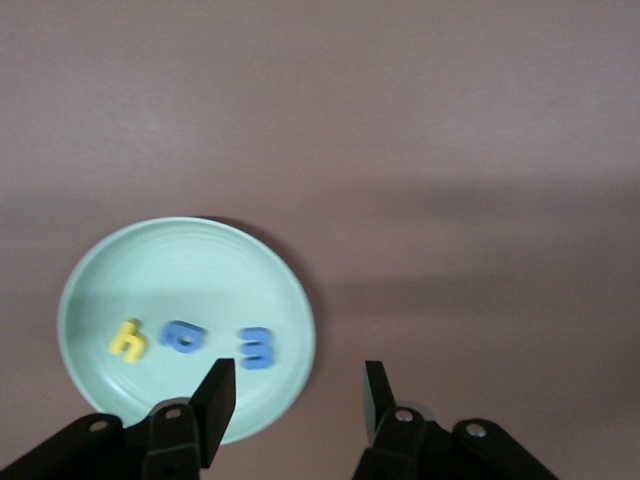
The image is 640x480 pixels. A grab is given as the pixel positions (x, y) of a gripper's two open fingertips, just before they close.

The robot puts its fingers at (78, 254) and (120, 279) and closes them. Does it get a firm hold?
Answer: Yes

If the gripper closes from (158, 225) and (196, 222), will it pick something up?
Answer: No

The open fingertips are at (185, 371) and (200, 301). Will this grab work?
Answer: Yes

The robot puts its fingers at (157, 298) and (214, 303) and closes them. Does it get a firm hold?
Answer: No

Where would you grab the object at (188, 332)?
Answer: [[178, 358], [188, 311]]

